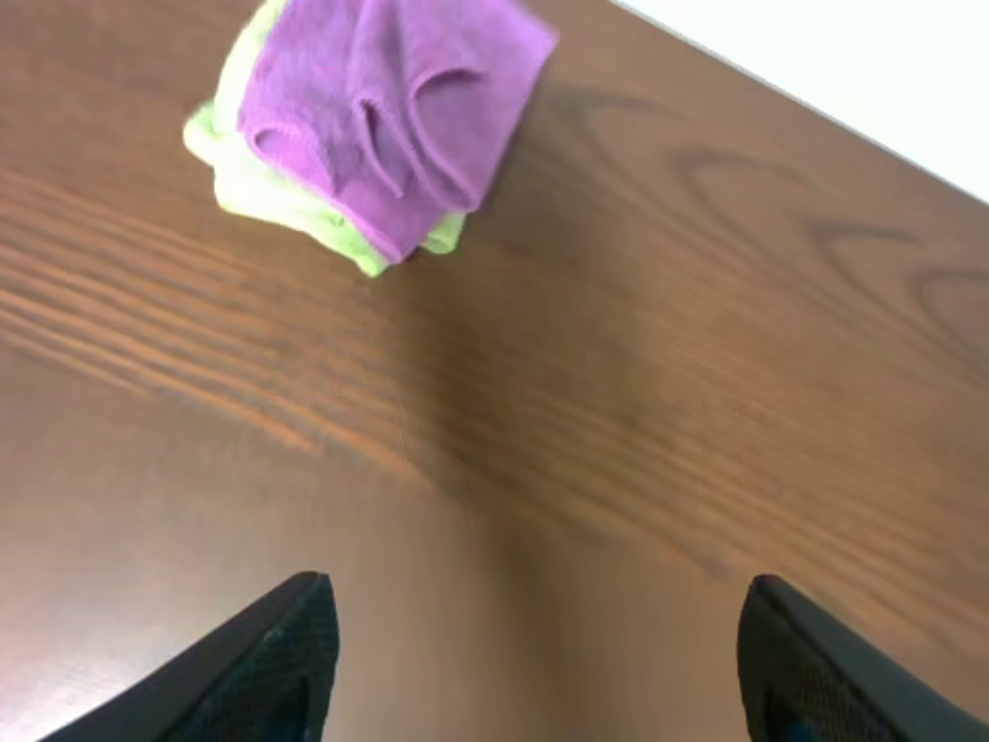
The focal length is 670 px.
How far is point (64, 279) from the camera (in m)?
0.31
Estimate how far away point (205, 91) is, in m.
0.35
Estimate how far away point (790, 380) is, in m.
0.43
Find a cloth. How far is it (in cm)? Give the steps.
Pixel: (392, 81)
Edge pixels: (265, 45), (502, 153)
Span in pixels = √((502 - 265)² + (153 - 45)²) = 260 px
Real span ≈ 11.8 cm
Distance = focal length × real span / span in pixels = 670 × 11.8 / 260 = 30.4 cm
